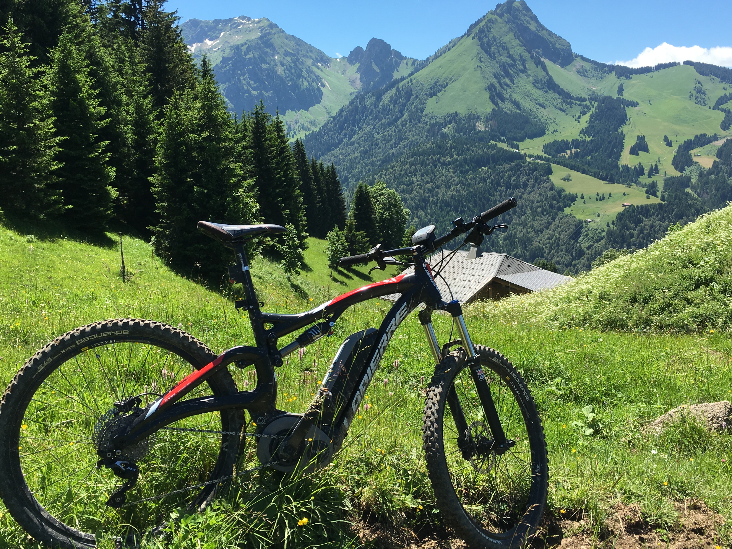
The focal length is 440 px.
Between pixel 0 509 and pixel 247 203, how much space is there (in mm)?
24833

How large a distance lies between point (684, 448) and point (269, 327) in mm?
4464

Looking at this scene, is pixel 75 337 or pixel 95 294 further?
pixel 95 294

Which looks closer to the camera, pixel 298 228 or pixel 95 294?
pixel 95 294

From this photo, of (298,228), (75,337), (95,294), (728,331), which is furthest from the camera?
(298,228)

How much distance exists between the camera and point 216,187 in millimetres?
24564

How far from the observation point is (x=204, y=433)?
268 centimetres

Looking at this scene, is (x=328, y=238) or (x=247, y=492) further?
(x=328, y=238)

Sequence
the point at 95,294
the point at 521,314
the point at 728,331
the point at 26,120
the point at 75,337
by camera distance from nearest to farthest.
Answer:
the point at 75,337 < the point at 95,294 < the point at 728,331 < the point at 521,314 < the point at 26,120

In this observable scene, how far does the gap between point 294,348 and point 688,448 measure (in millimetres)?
4344

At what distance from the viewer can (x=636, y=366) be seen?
6.96 metres

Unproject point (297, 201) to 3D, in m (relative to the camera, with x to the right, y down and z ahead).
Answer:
(-7.61, -8.18, 50.05)

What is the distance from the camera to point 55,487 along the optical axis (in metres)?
2.49

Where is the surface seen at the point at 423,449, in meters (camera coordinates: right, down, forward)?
(0.38, 1.14, 2.87)

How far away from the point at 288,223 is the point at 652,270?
37.1m

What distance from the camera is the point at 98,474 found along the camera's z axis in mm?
2642

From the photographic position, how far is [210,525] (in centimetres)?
222

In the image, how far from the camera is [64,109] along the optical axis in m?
24.1

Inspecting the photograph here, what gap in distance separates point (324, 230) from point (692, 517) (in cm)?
6795

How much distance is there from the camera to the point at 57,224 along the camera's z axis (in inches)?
895

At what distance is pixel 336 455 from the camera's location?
284cm

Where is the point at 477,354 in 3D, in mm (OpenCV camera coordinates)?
(741, 527, 2894)

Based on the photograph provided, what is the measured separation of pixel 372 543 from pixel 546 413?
3.94 meters
